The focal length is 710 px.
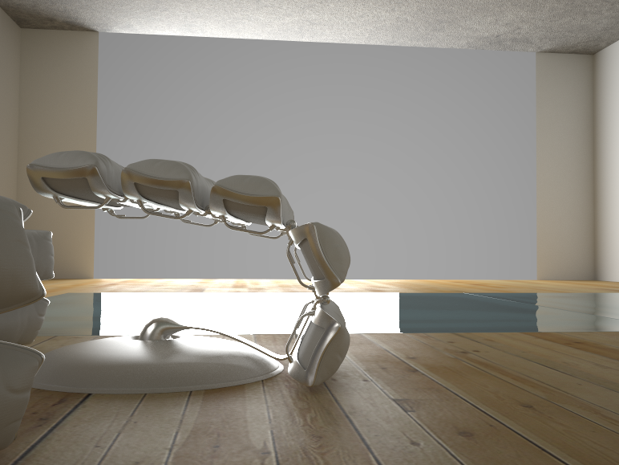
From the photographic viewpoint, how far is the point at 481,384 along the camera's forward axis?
4.40ft

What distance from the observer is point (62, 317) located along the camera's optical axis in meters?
2.74

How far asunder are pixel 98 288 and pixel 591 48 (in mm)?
5551

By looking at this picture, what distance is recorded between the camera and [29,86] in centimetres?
707

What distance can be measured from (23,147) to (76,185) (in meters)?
6.26

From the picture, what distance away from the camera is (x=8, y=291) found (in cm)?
80

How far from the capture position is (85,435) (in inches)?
37.9

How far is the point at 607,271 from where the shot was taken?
23.9 ft

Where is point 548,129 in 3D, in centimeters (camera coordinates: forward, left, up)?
(755, -257, 110)

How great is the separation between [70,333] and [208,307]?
111 centimetres

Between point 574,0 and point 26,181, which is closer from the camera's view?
point 574,0

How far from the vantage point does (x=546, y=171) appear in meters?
7.53

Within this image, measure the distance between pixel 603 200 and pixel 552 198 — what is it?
511mm

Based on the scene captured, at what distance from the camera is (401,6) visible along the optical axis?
246 inches

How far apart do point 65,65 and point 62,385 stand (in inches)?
253

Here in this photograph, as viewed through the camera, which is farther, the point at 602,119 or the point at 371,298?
the point at 602,119

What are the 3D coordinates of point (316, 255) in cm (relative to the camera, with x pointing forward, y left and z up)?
(125, -1, -4)

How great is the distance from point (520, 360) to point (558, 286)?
4546 mm

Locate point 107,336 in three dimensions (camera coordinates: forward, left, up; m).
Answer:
(2.13, 0.60, -0.31)

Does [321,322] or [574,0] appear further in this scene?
[574,0]

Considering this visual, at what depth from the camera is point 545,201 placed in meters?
7.52

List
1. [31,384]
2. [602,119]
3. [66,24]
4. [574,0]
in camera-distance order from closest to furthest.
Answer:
[31,384]
[574,0]
[66,24]
[602,119]

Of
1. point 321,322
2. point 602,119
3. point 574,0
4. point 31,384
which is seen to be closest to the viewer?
point 31,384
